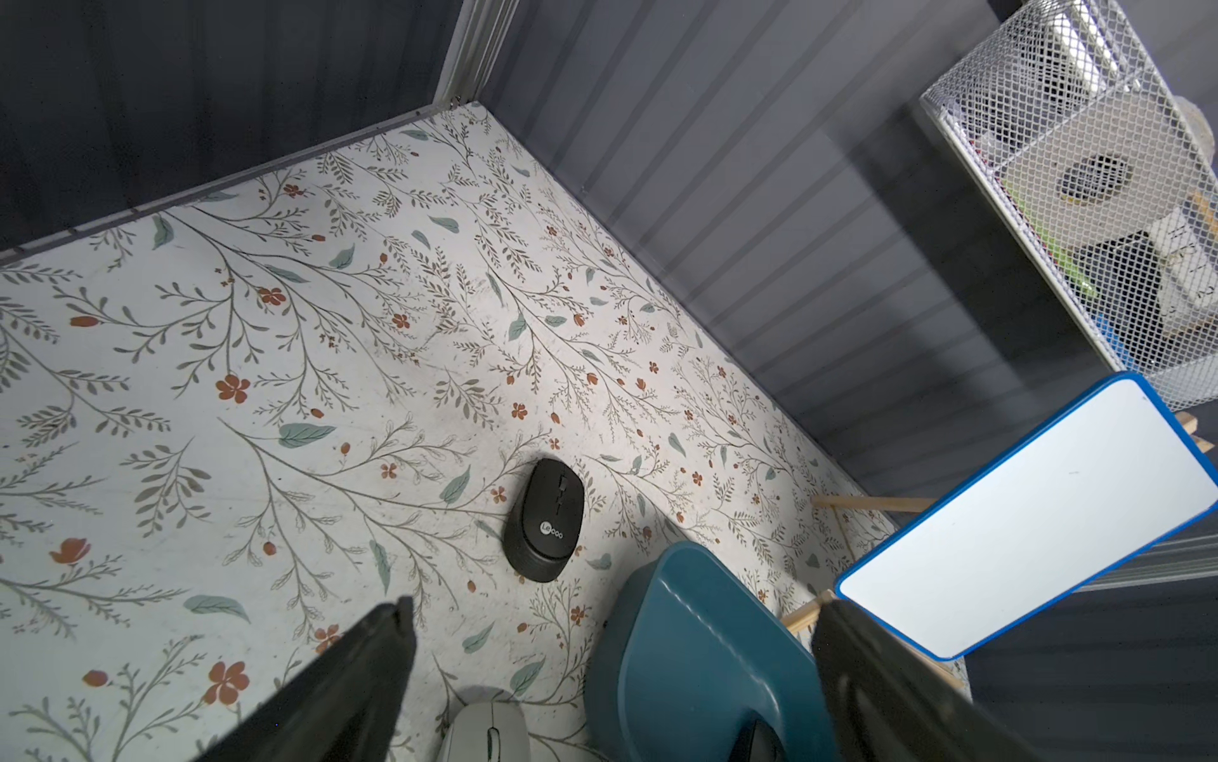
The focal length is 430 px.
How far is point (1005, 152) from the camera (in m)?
0.377
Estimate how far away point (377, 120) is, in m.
0.525
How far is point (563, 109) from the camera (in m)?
0.593
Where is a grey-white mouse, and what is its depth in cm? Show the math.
Pixel: (488, 734)
Endpoints: (448, 731), (526, 731)
Apparent size = 526 - 448 = 78 px
True size ≈ 5.0 cm
Depth = focal length * true size / apparent size = 430 * 5.0 / 78 = 27.6 cm
